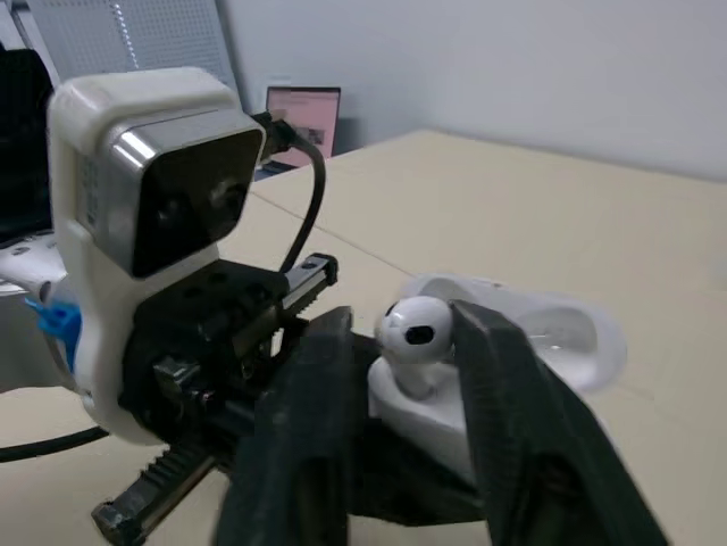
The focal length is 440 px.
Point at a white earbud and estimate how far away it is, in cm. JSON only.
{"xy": [415, 329], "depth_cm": 9.1}
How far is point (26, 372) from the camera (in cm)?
18.3
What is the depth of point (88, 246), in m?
0.11
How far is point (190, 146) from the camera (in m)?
0.10
